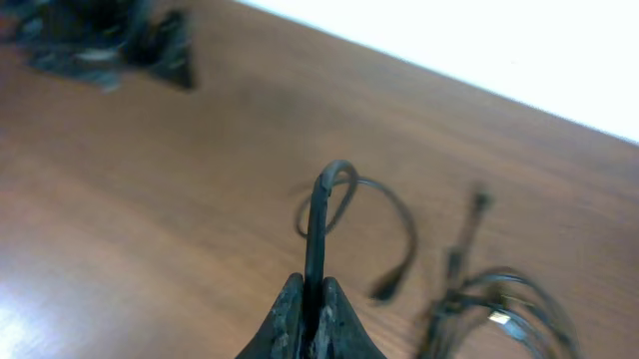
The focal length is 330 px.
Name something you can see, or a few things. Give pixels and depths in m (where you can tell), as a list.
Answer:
- small plug (386, 290): 0.382 m
- thin black cable (321, 203)

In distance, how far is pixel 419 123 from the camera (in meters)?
0.496

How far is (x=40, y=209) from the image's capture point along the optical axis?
42.2 centimetres

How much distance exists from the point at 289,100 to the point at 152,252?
0.958 ft

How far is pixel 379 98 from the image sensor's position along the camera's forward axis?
518mm

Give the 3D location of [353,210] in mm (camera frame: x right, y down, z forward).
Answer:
(49, 43, 428)

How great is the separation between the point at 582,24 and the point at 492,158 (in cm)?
18.7

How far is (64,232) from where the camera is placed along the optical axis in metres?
0.408

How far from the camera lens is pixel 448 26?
18.15 inches

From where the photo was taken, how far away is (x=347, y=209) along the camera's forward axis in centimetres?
42.9

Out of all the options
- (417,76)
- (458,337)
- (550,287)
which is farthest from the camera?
(417,76)

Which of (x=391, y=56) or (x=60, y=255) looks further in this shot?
(x=391, y=56)

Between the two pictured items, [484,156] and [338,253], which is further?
[484,156]

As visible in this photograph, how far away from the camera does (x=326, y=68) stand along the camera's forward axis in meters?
0.547

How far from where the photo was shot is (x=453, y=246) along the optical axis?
0.408 meters

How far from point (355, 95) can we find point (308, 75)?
0.088 metres

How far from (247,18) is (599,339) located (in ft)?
2.294

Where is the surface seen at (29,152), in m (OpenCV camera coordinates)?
(-0.413, -0.038, 0.461)
